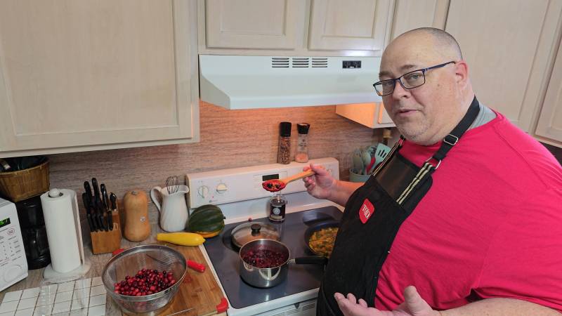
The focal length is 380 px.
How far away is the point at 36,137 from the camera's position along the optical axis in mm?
1104

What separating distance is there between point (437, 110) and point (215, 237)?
42.7 inches

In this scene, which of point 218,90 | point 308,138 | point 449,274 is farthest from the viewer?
point 308,138

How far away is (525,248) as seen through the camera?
848 millimetres

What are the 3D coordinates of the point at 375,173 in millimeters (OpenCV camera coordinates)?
(331, 53, 1318)

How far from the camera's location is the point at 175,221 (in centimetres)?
164

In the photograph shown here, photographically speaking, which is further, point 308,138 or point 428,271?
point 308,138

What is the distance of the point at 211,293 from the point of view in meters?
1.30

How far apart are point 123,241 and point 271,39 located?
103cm

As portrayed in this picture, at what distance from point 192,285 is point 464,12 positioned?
1515 mm

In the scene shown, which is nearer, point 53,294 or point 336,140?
point 53,294

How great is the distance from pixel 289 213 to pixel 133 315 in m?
0.91

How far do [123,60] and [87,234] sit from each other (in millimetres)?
847

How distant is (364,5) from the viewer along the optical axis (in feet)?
4.56

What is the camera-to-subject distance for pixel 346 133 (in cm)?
204

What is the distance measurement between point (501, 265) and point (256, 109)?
3.88ft

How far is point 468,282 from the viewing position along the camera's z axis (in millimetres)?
910

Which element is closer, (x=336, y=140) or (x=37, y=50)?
(x=37, y=50)

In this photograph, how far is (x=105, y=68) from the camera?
1128mm

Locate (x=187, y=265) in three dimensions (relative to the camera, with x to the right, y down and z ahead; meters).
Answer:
(-0.34, 0.39, 1.36)

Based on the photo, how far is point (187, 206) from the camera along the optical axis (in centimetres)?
173

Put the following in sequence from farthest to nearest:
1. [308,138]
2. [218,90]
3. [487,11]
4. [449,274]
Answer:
[308,138]
[487,11]
[218,90]
[449,274]

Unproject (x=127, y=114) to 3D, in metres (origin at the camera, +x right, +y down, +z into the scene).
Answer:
(-0.49, -0.14, 1.20)
